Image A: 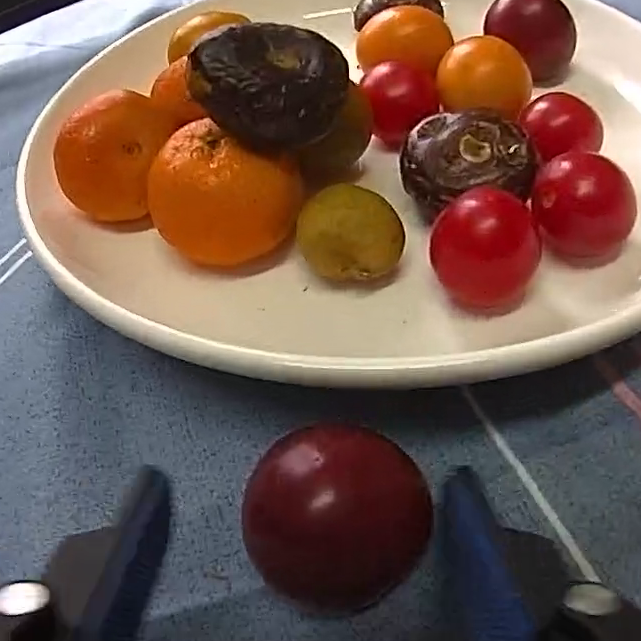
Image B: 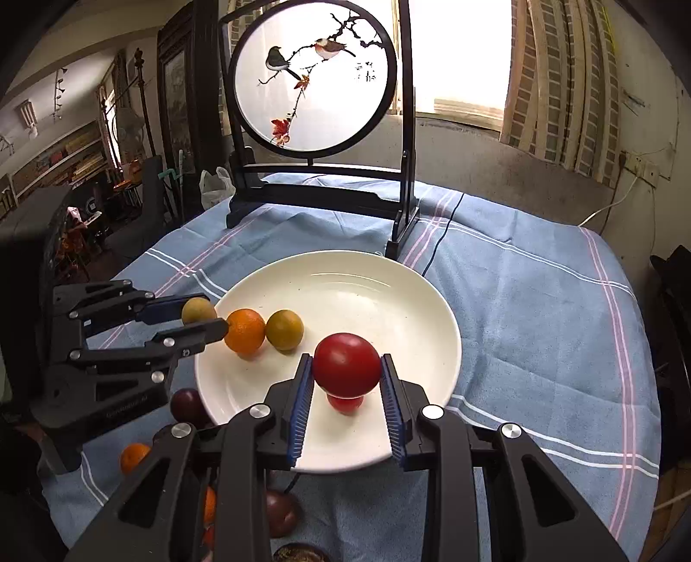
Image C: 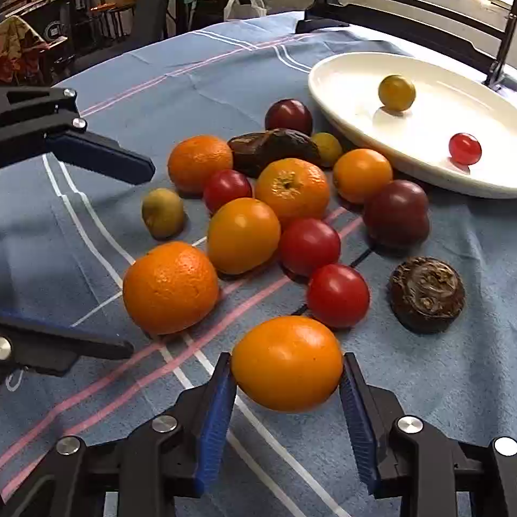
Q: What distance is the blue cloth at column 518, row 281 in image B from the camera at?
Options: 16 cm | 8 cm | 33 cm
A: 33 cm
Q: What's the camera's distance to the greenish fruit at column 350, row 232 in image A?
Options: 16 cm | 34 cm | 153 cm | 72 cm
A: 16 cm
